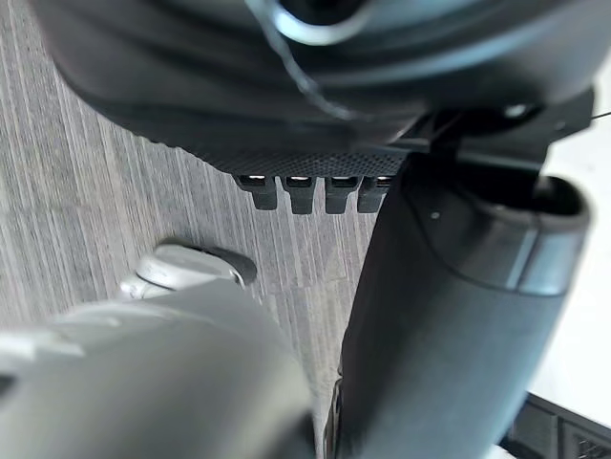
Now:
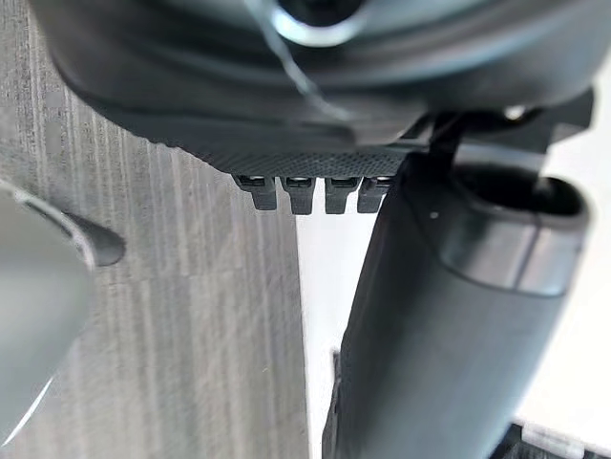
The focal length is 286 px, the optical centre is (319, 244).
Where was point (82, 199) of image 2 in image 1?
[222, 233]
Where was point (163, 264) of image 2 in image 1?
[284, 279]
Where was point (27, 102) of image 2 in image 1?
[174, 160]
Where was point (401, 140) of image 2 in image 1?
on the gripper
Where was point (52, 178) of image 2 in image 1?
[200, 220]
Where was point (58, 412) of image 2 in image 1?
hidden
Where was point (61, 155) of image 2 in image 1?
[205, 200]
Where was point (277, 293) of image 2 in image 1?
hidden
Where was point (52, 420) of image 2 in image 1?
hidden
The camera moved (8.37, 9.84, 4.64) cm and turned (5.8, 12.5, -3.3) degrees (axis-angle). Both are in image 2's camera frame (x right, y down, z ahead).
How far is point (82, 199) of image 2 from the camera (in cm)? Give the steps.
Same point in image 1: (222, 233)
Lens distortion: small
Without the rotation = (222, 233) rotated by (-5.8, -12.5, 3.3) degrees = (146, 254)
Shift in x = 146 - 82 = 64 px
Pixels from centre = 146 - 319 = -173 px
Depth = (focal length * move right - pixels from centre * move ahead) / shift = (286 * 8.37 - (-173) * 4.64) / 64 = (2393.82 - (-802.72)) / 64 = 3196.54 / 64 = 49.9 cm
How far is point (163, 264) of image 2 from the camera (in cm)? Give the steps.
Same point in image 1: (284, 279)
Lens distortion: small
Without the rotation = (284, 279) rotated by (-5.8, -12.5, 3.3) degrees = (214, 308)
Shift in x = 214 - 163 = 51 px
Pixels from centre = 214 - 319 = -105 px
Depth = (focal length * move right - pixels from centre * move ahead) / shift = (286 * 8.37 - (-105) * 4.64) / 51 = (2393.82 - (-487.2)) / 51 = 2881.02 / 51 = 56.5 cm
